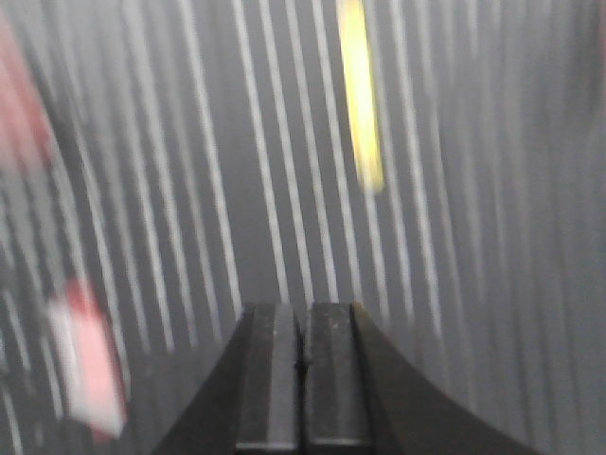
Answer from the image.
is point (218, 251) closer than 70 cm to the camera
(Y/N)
Y
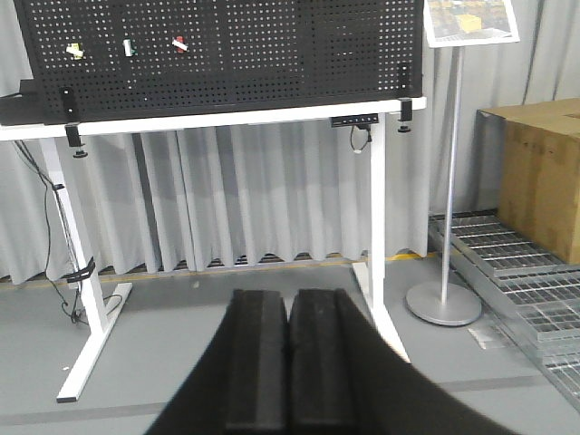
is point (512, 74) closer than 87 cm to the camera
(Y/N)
N
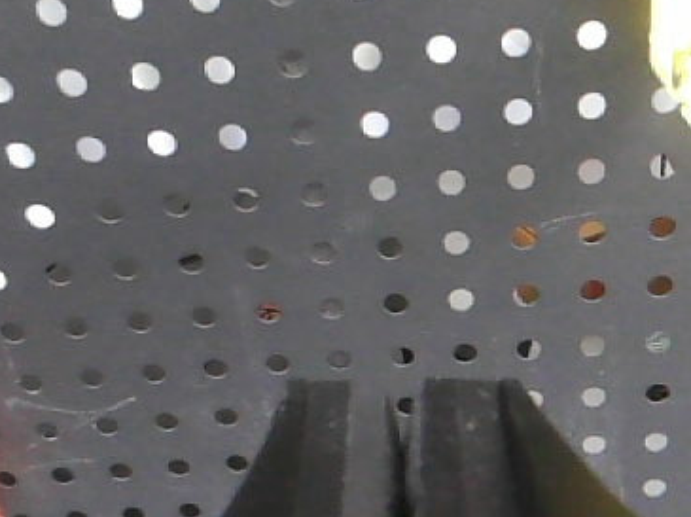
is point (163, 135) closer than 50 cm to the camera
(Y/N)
Y
